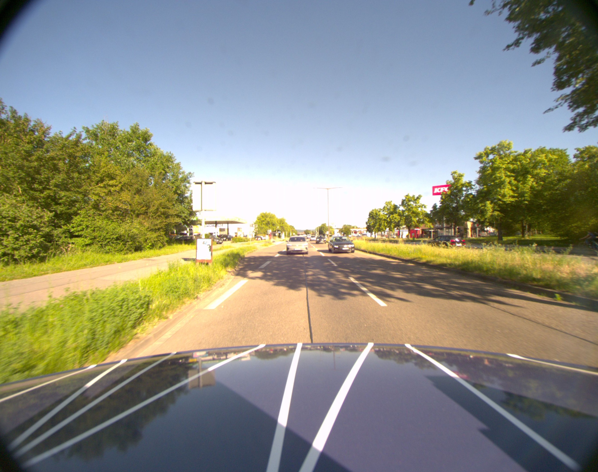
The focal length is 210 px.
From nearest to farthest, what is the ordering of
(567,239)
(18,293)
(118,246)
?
(18,293)
(118,246)
(567,239)

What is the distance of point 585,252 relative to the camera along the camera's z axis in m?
16.5

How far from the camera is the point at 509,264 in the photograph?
763 cm

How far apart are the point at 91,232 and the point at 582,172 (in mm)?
39153

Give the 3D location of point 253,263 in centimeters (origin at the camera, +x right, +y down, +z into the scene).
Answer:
(-293, 158, 1312)

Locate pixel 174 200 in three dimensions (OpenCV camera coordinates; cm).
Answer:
(-1221, -366, 2036)

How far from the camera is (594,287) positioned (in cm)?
437

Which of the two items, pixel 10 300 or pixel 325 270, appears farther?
pixel 325 270

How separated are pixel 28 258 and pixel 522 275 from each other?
18049 millimetres

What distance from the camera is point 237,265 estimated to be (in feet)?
35.8

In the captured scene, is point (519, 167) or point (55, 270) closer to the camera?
point (55, 270)

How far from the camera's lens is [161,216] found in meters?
19.1

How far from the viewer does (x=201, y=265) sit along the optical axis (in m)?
8.68

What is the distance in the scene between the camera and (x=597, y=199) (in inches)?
750

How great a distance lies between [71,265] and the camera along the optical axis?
9.10 meters

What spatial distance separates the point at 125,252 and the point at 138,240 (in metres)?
1.34

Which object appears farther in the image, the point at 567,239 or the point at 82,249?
the point at 567,239

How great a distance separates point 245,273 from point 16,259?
30.4 ft

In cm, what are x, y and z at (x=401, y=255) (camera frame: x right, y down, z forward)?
(618, 104, 1281)

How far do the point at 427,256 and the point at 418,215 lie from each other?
4417 centimetres

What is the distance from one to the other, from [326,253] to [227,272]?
37.4ft

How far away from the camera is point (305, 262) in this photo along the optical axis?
42.9ft

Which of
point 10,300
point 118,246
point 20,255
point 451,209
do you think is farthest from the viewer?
point 451,209
